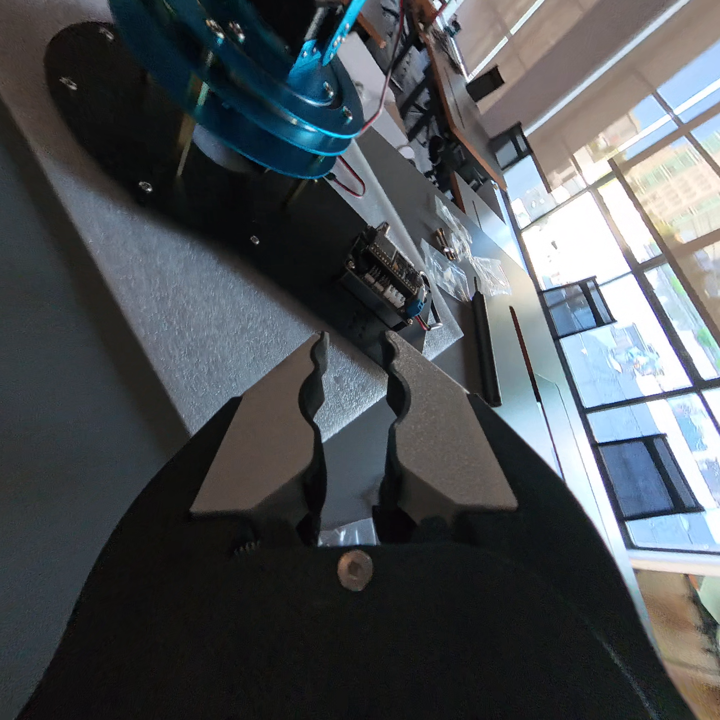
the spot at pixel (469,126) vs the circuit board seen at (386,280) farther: the spot at pixel (469,126)
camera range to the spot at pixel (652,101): 3155mm
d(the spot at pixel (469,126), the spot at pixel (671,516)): 3547mm
